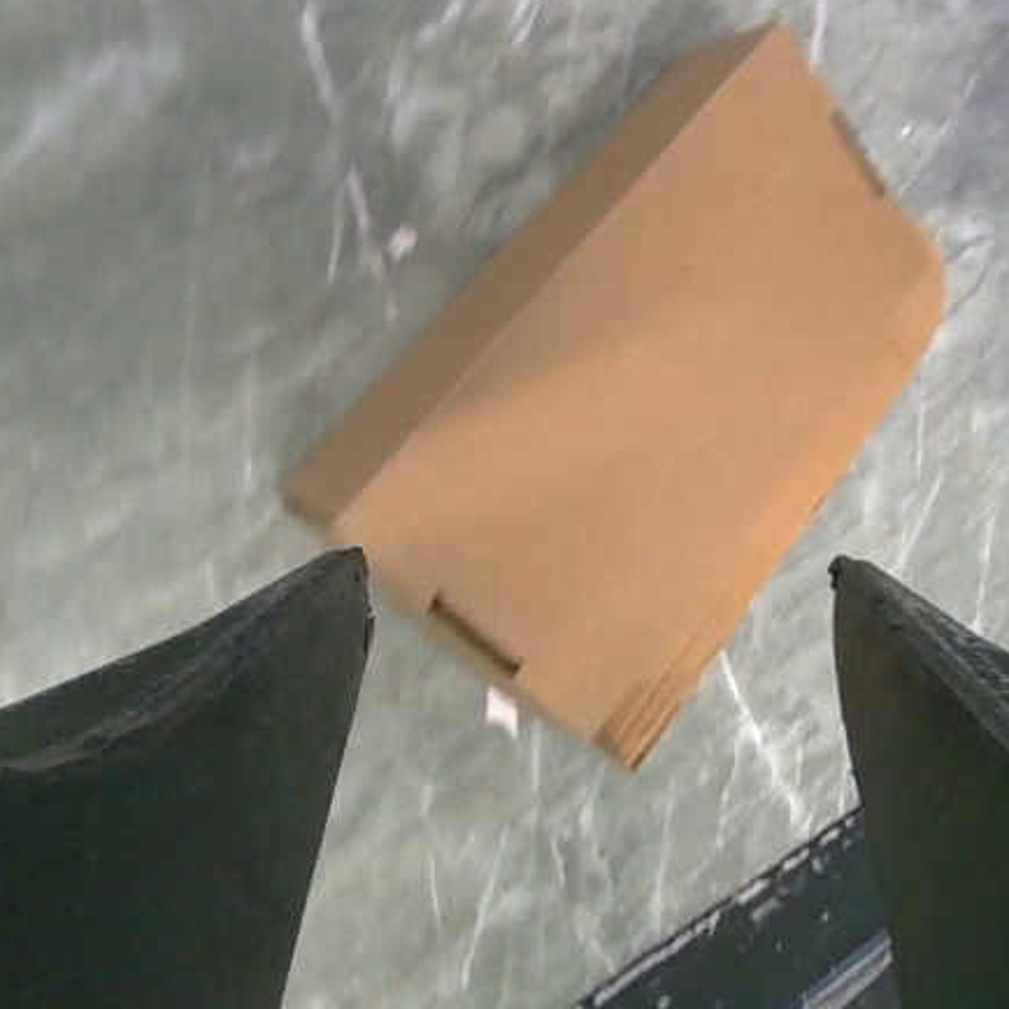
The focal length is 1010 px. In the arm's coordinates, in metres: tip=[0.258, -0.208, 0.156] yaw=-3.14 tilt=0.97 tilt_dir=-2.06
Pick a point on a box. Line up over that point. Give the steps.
Box: pixel (577, 473)
Spot straight below the gripper: (381, 507)
Error right in the picture: about 0.051 m
Error up in the picture: about 0.006 m
Picture right, in the arm's axes = (cos(yaw), sin(yaw)) = (cos(-3.14), sin(-3.14)) = (-1.000, -0.002)
Picture up, in the arm's axes = (-sin(yaw), cos(yaw)) = (0.002, -1.000)
Move = error right * picture right + error up * picture up = 0.051 * (-1.000, -0.002) + 0.006 * (0.002, -1.000) = (-0.051, -0.006) m
Goal = tip + move = (0.258, -0.208) + (-0.051, -0.006) = (0.207, -0.214) m
Distance to move = sqrt((-0.051)^2 + (-0.006)^2) = 0.051 m
Lined up to begin with (within 0.02 m)? 0.051 >= 0.02, so no
